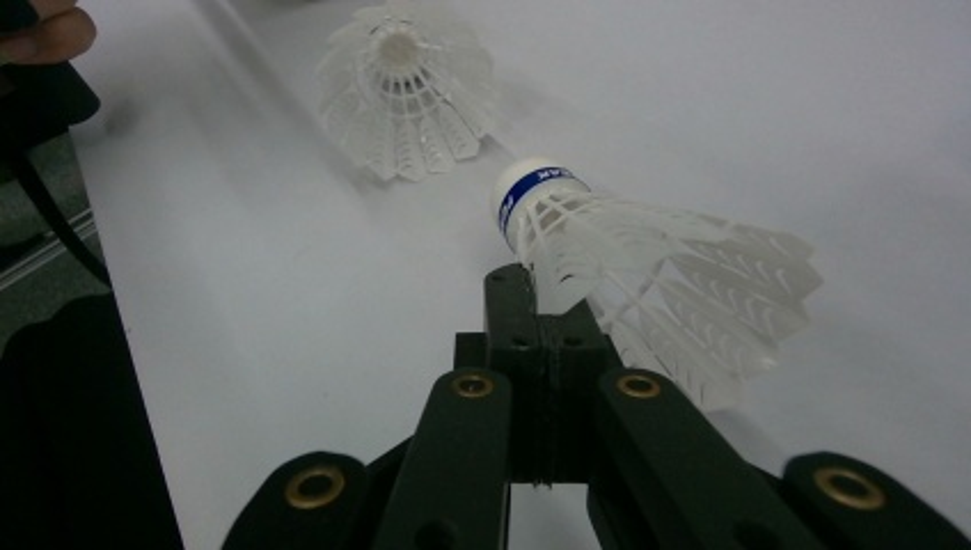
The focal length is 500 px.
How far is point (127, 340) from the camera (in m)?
0.184
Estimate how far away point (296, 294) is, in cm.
18.0
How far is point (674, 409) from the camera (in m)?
0.066
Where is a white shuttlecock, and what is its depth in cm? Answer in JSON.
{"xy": [692, 280], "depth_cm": 11.3}
